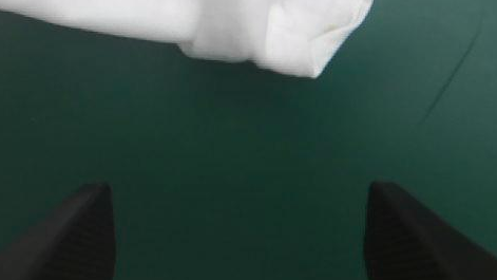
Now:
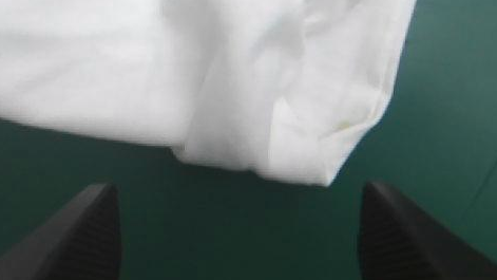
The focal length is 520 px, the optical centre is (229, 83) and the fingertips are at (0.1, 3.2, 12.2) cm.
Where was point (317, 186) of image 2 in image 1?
[305, 77]
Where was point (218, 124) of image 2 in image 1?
[223, 18]
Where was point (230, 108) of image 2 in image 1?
[233, 3]
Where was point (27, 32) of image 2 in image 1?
out of view
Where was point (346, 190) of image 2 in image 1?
[330, 91]
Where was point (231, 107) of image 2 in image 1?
[234, 2]
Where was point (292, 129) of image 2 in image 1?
[285, 30]
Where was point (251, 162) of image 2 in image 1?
[251, 51]
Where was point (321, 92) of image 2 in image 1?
[311, 0]
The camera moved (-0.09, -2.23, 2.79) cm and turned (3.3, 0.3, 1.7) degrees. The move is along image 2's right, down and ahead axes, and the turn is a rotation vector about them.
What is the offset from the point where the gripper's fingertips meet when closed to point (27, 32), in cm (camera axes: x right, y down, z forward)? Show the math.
Match in image 1: out of view, so can't triangulate
Depth by eye ≈ 15.9 cm
Right of the camera = (x − centre x) × depth / focal length = (27 − 229) × 15.9 / 520 = -6.2 cm
Down from the camera = (y − centre y) × depth / focal length = (32 − 83) × 15.9 / 520 = -1.6 cm
From the fingertips = (right, down, depth) − fingertips = (-6.2, -1.6, 15.9) − (0.1, 3.2, 12.2) = (-6.3, -4.8, 3.7) cm
Between the fingers? no
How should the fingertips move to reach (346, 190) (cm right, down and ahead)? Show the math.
Match in image 1: (330, 91)
Lens distortion: small
With the camera's turn undone = (330, 91) rotated by (-3.3, -0.3, -1.7) degrees = (328, 118)
Parallax in y = 118 − 190 = -72 px
Pixels from centre = 118 − 83 = 35 px
Depth = (focal length × move down − pixels from centre × move ahead) / parallax = (520 × (-2.23) − 35 × 2.79) / (-72) = (-1159.6 − 97.65) / (-72) = -1257.25 / (-72) = 17.5 cm
Right of the camera = (x − centre x) × depth / focal length = (346 − 229) × 17.5 / 520 = 3.9 cm
Down from the camera = (y − centre y) × depth / focal length = (190 − 83) × 17.5 / 520 = 3.6 cm
From the fingertips = (right, down, depth) − fingertips = (3.9, 3.6, 17.5) − (0.1, 3.2, 12.2) = (3.8, 0.4, 5.3) cm
Between the fingers? no
